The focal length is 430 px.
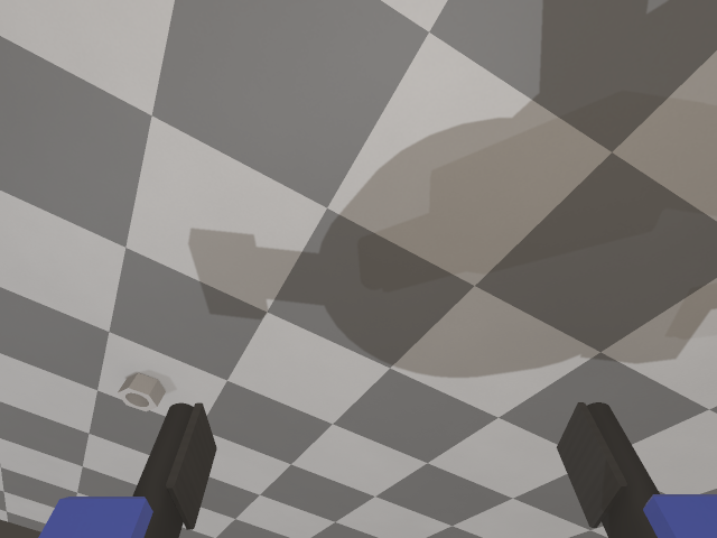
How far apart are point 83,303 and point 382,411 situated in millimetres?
131

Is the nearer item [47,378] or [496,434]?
[496,434]

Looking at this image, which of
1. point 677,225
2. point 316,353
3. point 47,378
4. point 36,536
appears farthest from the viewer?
point 36,536

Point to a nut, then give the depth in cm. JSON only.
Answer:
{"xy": [142, 388], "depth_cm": 19.2}

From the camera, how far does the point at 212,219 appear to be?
13.4cm

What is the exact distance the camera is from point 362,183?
119 millimetres

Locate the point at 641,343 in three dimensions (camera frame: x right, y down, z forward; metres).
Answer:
(0.094, 0.025, 0.142)

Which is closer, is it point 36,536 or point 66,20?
point 66,20

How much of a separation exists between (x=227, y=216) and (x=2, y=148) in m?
0.069

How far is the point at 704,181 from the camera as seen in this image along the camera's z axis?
106mm

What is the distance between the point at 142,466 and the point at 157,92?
0.240 meters

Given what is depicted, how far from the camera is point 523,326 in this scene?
14.5cm

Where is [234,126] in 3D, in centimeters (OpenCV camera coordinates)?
(-3.3, -3.8, 11.4)

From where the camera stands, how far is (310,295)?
15.0 centimetres

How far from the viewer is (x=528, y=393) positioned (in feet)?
0.549

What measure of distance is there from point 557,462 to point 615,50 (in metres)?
0.174

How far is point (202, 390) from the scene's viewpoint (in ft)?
0.652

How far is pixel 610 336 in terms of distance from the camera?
14.2 cm
